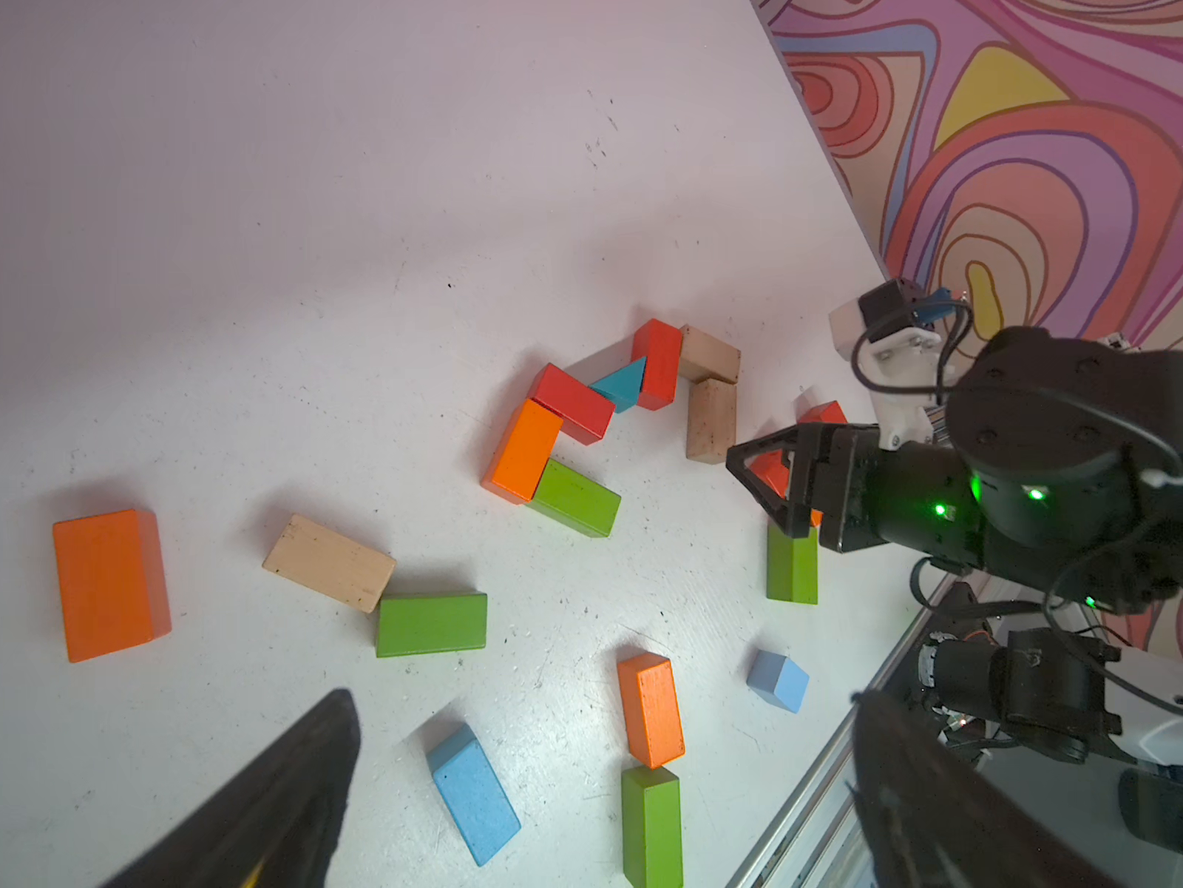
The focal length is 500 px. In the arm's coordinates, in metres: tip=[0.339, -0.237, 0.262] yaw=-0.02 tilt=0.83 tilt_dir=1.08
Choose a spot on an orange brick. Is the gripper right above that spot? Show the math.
Orange brick: at (109, 547)
Going straight down, the gripper lands at: (429, 621)
Error right in the image ≈ -0.146 m
Error up in the image ≈ 0.036 m
Image right, in the arm's axes = (cos(yaw), sin(yaw)) = (cos(-0.02), sin(-0.02)) = (1.000, -0.020)
Image up, in the arm's axes = (-sin(yaw), cos(yaw)) = (0.020, 1.000)
Move = error right × image right + error up × image up = -0.146 × (1.000, -0.020) + 0.036 × (0.020, 1.000) = (-0.145, 0.039) m
Goal = tip + move = (0.339, -0.237) + (-0.145, 0.039) = (0.194, -0.198) m
Distance to move = √((-0.145)² + 0.039²) = 0.150 m
Lined up (within 0.02 m)? 0.150 ≥ 0.02, so no
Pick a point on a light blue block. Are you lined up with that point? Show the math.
Light blue block: at (458, 763)
Going straight down, the gripper lands at: (429, 621)
Error right in the image ≈ 0.021 m
Error up in the image ≈ -0.072 m
Image right, in the arm's axes = (cos(yaw), sin(yaw)) = (cos(-0.02), sin(-0.02)) = (1.000, -0.020)
Image up, in the arm's axes = (-sin(yaw), cos(yaw)) = (0.020, 1.000)
Move = error right × image right + error up × image up = 0.021 × (1.000, -0.020) + (-0.072) × (0.020, 1.000) = (0.020, -0.072) m
Goal = tip + move = (0.339, -0.237) + (0.020, -0.072) = (0.359, -0.309) m
Distance to move = √(0.020² + (-0.072)²) = 0.075 m
Lined up (within 0.02 m)? 0.075 ≥ 0.02, so no
